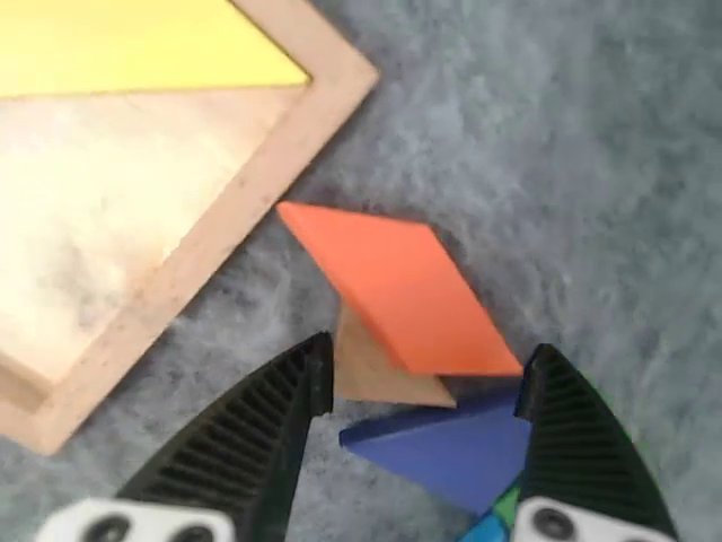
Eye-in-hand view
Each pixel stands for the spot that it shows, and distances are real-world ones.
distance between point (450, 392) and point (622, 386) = 4.9 cm
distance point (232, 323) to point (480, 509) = 8.9 cm
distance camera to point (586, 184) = 12.7 cm
